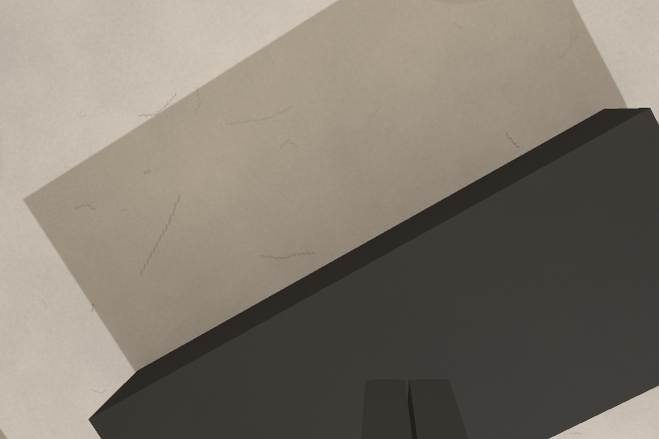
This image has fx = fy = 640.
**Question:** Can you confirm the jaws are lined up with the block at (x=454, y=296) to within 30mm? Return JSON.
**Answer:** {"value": true}

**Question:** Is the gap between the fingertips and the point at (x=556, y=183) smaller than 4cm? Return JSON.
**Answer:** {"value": false}

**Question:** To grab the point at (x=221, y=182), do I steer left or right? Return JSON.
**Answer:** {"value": "left"}

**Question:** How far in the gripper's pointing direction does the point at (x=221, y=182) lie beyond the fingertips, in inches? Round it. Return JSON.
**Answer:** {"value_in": 3}

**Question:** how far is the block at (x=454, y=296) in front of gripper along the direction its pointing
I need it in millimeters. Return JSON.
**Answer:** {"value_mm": 33}

